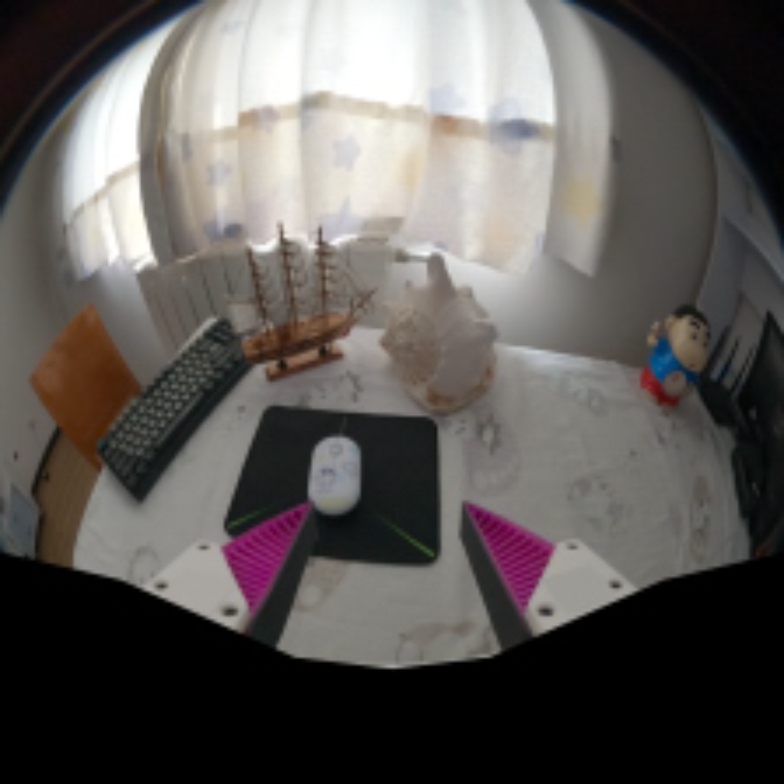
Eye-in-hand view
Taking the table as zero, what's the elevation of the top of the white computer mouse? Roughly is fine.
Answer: around 36 millimetres
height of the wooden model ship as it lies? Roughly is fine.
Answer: around 195 millimetres
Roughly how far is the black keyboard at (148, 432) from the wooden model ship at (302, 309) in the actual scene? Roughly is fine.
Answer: around 294 millimetres
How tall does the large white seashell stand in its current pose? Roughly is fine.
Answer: around 158 millimetres
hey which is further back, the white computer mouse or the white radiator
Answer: the white radiator
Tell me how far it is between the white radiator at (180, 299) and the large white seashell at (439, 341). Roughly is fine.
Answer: around 793 millimetres
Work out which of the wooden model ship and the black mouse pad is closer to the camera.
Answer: the black mouse pad
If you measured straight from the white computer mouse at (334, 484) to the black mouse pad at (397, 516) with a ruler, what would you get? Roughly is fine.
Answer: around 81 millimetres
